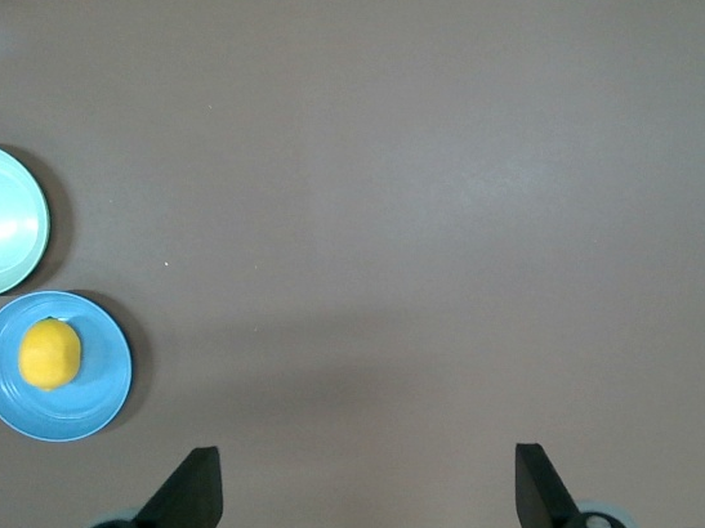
the lemon at [50, 347] length estimate	8.8 cm
depth reading for the lemon at [50, 347]	60.3 cm
